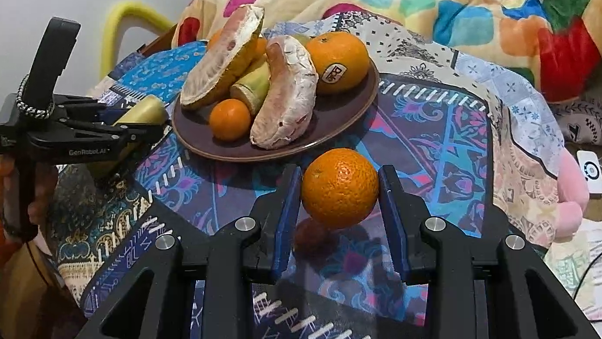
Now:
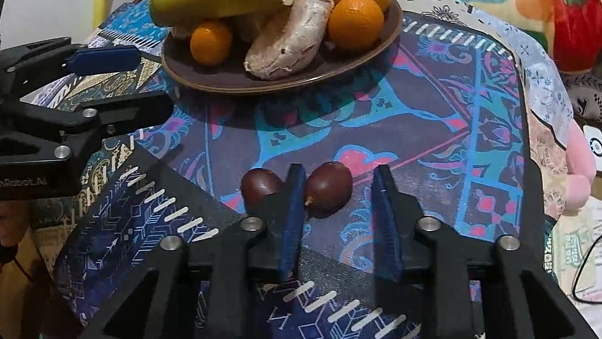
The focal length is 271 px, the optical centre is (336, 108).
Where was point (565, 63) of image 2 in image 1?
[552, 94]
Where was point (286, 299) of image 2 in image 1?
[277, 321]
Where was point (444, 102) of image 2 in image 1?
[412, 160]
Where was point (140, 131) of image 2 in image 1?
[157, 186]
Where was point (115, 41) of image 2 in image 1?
[127, 98]
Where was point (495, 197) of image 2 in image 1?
hidden
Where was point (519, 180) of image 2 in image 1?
[478, 225]
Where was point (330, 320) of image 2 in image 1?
[309, 338]
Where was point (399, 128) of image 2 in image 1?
hidden
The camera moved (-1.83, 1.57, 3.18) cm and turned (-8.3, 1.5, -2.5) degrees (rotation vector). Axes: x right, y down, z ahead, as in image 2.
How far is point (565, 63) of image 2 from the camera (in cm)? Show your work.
Same point in image 1: (552, 94)
Lens distortion: too large to triangulate
Depth by eye ~ 33.6 cm
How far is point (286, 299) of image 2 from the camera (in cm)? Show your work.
Same point in image 1: (277, 321)
Lens distortion: too large to triangulate
Depth by eye ~ 8.9 cm
